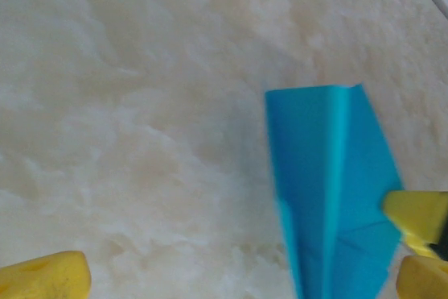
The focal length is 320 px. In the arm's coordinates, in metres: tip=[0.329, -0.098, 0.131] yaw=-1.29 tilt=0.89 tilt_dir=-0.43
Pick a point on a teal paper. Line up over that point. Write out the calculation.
Teal paper: at (334, 169)
Where the gripper would land: (116, 239)
Offset right in the image: about 0.089 m
Offset up in the image: about 0.040 m
Image right, in the arm's axes = (cos(yaw), sin(yaw)) = (cos(-1.29), sin(-1.29)) = (0.277, -0.961)
Image up, in the arm's axes = (-sin(yaw), cos(yaw)) = (0.961, 0.277)
Move = offset right * image right + offset up * image up = 0.089 * (0.277, -0.961) + 0.040 * (0.961, 0.277) = (0.063, -0.074) m
Target = tip + move = (0.329, -0.098) + (0.063, -0.074) = (0.392, -0.172) m
Distance to move = sqrt(0.063^2 + (-0.074)^2) = 0.097 m
Lined up already (within 0.02 m)? 0.097 >= 0.02, so no
